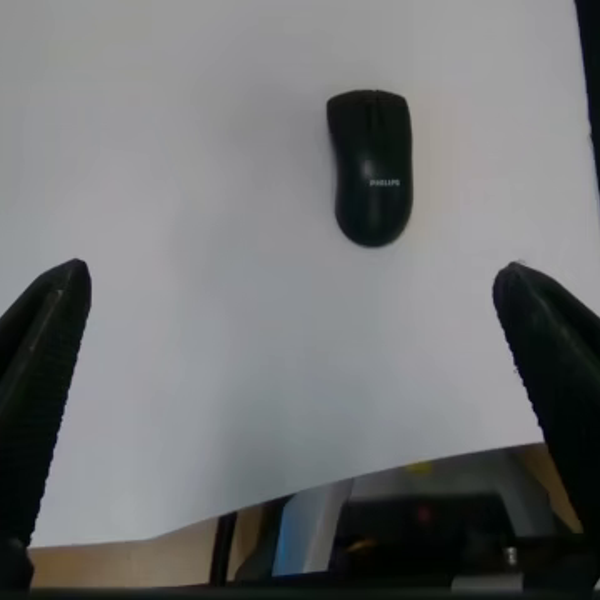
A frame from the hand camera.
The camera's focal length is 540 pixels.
Question: Could a parallel gripper set to 5 inches close around the mouse near (369, 142)?
1: Yes
2: No
Answer: 1: Yes

Question: distance from camera to the mouse near (369, 142)?
1: 8.2 inches
2: 14.3 inches
Answer: 2: 14.3 inches

Question: What's the physical length of the mouse near (369, 142)?
1: 2.0 inches
2: 4.3 inches
Answer: 2: 4.3 inches

